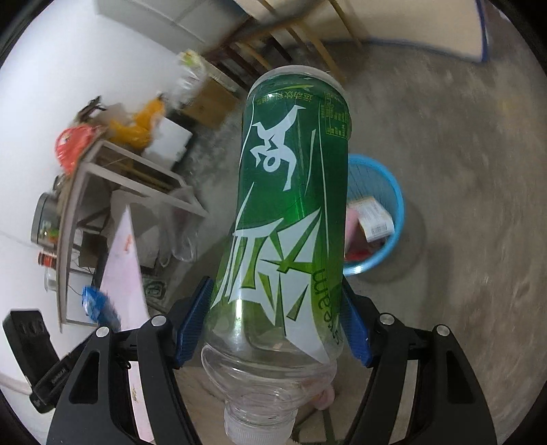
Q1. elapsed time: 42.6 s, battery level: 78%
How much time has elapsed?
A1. The elapsed time is 42.6 s.

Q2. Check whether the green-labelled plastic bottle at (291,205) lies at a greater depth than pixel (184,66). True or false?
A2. False

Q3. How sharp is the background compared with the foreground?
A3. Background is blurrier

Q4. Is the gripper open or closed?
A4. The gripper is partly open, with its black fingers closed around an object.

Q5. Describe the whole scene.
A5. A clear bottle with a green and white label is held up in front of the camera by a black gripper. Behind it is a grey floor with a round blue container holding a few items. On the left is a pale surface with some cluttered objects around it, and the legs of a piece of furniture show at the top.

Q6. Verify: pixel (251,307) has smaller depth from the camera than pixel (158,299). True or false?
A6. True

